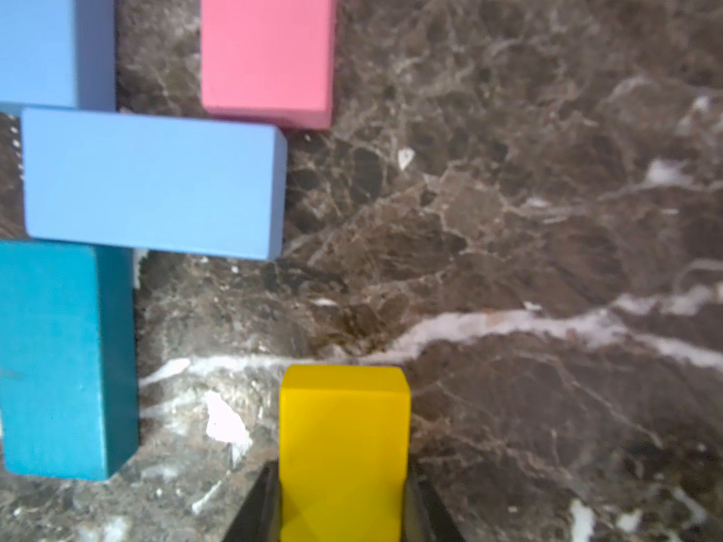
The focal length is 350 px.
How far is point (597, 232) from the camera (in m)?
0.093
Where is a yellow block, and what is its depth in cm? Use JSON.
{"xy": [344, 406], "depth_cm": 8.0}
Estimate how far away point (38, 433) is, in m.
0.093
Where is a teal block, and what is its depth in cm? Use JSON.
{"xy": [60, 295], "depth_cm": 8.7}
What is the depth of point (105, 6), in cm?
8.6
